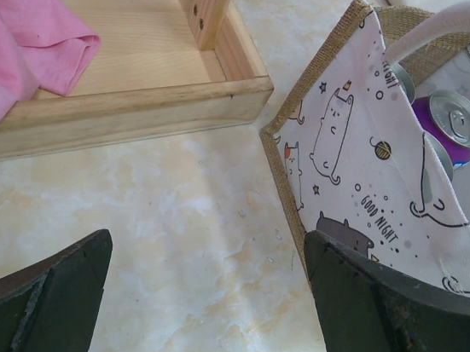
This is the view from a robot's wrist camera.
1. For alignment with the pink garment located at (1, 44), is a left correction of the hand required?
Yes
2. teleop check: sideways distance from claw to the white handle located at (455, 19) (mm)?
Seen from the wrist camera, the white handle located at (455, 19) is offset from the fingertips by 85 mm to the right.
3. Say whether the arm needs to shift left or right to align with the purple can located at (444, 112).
With respect to the fingers, the purple can located at (444, 112) is located on the right.
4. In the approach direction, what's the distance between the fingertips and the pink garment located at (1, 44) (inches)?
Looking down the gripper's axis, the fingertips are behind the pink garment located at (1, 44) by 6.2 in.
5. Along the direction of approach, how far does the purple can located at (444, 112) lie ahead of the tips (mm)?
The gripper's remaining advance to be level with the purple can located at (444, 112) is 131 mm.
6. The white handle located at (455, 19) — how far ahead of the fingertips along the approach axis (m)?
To be level with the white handle located at (455, 19), the gripper must still advance 0.040 m.
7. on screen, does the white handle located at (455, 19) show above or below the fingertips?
In the image, the white handle located at (455, 19) is above the fingertips.
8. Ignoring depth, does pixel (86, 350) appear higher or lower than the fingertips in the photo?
In the photo, pixel (86, 350) appears lower than the fingertips.
